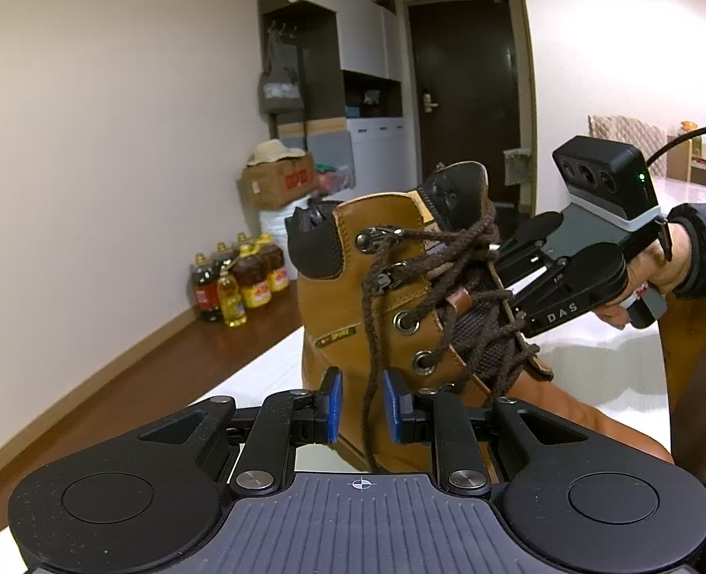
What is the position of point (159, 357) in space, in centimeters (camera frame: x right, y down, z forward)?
(-98.3, 35.4, 161.8)

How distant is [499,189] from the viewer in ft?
10.972

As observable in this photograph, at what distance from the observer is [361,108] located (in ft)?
10.451

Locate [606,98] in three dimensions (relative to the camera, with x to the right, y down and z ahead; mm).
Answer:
(1332, -1002, 1351)

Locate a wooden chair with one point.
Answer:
(688, 356)

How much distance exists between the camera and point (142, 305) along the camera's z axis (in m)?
1.613

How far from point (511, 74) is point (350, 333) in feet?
12.092

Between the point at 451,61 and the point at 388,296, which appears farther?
the point at 451,61

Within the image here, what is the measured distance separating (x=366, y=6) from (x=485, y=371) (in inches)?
127.66

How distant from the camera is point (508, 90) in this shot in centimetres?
288.1

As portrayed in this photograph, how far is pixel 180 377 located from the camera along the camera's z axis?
146.9cm

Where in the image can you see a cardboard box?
[278,182]

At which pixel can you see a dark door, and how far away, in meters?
(466,95), 3.103 meters

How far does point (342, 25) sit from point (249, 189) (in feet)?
4.674

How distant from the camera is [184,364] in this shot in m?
1.555

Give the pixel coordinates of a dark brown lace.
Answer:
(461,254)

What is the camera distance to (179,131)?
5.326ft

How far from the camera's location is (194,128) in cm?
170.1

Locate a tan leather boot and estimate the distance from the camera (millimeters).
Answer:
(331, 307), 147 millimeters

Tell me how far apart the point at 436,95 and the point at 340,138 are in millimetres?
1543

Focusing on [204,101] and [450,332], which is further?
[204,101]

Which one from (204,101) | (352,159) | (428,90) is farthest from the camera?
(428,90)
